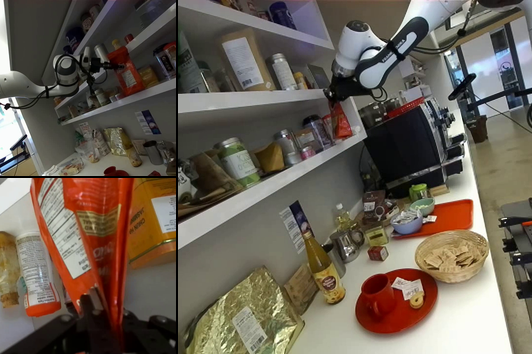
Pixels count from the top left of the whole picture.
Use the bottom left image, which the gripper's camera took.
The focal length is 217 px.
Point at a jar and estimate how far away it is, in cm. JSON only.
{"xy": [38, 273], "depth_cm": 36.2}
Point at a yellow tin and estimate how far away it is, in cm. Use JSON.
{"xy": [165, 226], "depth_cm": 25.2}
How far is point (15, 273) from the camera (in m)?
0.355
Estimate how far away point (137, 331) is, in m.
0.102
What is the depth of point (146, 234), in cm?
26.6
